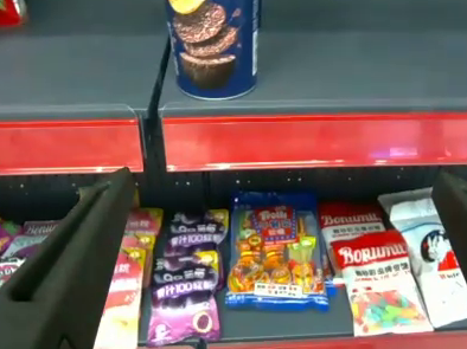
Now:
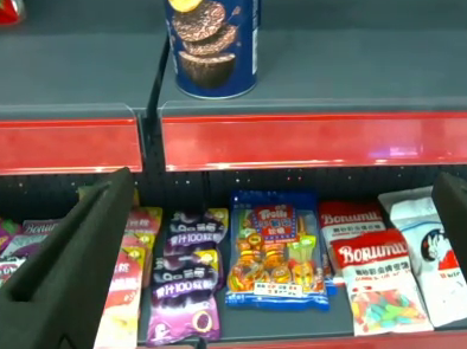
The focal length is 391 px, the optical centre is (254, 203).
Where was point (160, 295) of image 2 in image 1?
[161, 295]
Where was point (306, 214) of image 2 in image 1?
[306, 215]
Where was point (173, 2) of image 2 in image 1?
[174, 4]
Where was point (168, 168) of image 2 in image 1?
[169, 168]
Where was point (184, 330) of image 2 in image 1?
[184, 331]
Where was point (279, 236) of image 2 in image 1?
[279, 236]
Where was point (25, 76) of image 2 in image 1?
[27, 77]
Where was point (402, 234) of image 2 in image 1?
[402, 235]
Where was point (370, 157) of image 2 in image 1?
[370, 158]
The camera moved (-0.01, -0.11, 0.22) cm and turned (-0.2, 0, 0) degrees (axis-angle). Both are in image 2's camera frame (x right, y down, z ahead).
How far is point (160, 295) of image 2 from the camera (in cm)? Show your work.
Match in image 1: (161, 295)
Lens distortion: small
Corrected for the turn = (161, 295) rotated by (0.2, 0, 0) degrees = (161, 294)
Disparity in x = 161 - 160 = 1 px, too small to triangulate
Estimated depth ~ 61.7 cm
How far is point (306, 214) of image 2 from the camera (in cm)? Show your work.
Match in image 1: (306, 215)
Lens distortion: small
Corrected for the turn = (306, 215) rotated by (0.2, 0, 0) degrees = (306, 214)
Disparity in x = 306 - 306 = 0 px, too small to triangulate
Estimated depth ~ 70.8 cm
